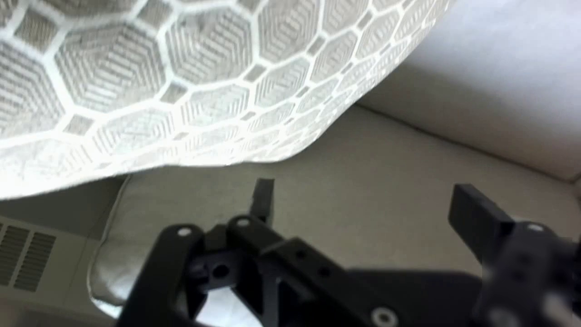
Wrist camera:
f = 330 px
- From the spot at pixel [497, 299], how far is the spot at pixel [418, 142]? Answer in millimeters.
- Roughly 612 millimeters
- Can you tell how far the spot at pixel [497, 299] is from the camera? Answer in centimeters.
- Roughly 7.4 centimeters
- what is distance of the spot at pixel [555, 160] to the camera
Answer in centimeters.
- Roughly 69.7 centimeters
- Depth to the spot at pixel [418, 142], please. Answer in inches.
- Roughly 25.5 inches
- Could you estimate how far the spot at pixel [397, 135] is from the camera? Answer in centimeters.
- Roughly 63.8 centimeters
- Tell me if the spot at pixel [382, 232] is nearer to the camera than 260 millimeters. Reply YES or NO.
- NO
